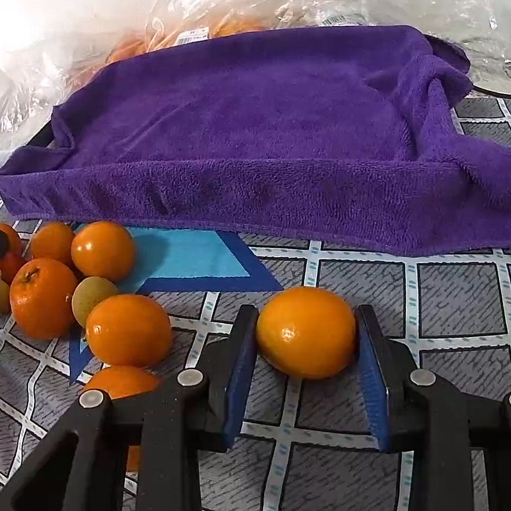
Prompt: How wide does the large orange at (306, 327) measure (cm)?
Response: 3.3

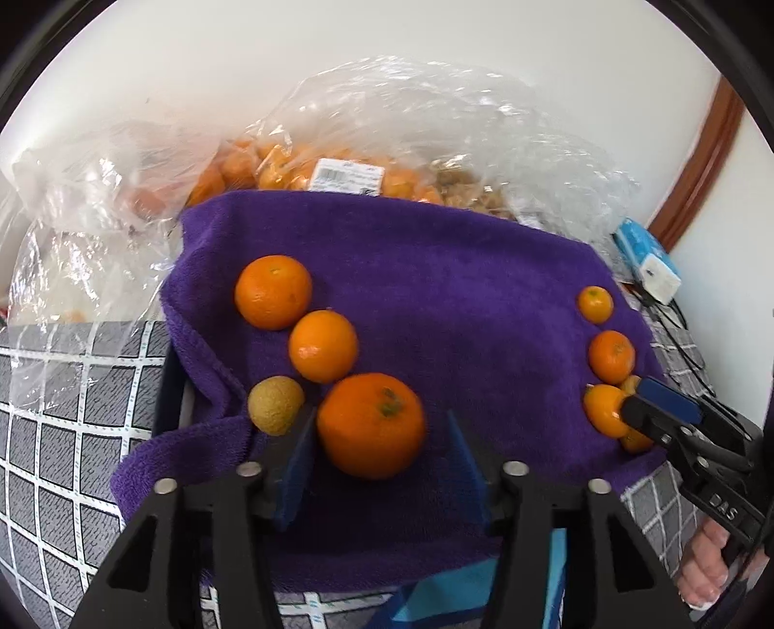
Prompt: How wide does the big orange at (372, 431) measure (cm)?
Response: 3.9

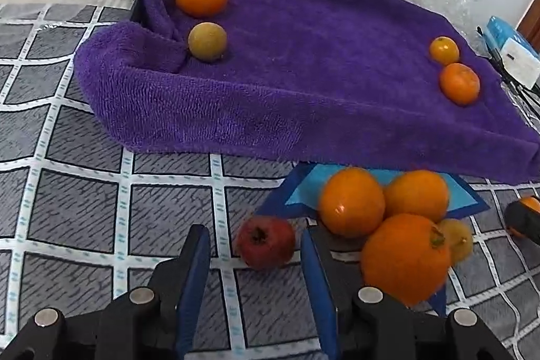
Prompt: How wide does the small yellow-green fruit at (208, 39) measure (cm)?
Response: 2.4

